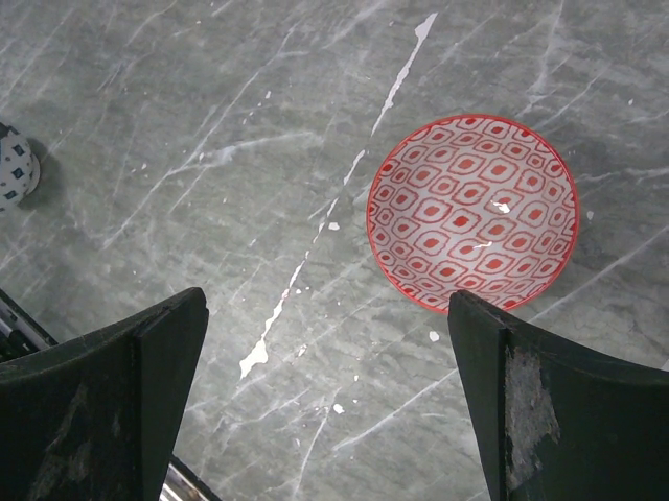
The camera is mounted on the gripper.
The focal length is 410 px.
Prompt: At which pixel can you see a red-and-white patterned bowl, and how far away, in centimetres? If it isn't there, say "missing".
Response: x=473, y=214, 28 centimetres

